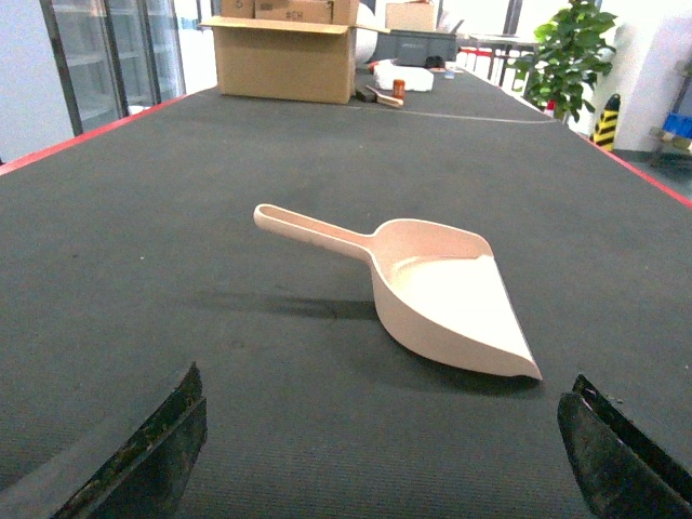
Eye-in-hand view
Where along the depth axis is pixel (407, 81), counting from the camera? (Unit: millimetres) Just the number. 1946
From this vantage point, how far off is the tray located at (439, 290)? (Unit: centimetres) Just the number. 50.4
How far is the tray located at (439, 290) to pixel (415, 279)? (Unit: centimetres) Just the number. 3.2
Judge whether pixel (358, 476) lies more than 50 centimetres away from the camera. no
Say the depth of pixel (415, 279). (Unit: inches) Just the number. 20.4
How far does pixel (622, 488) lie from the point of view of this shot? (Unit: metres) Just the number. 0.081
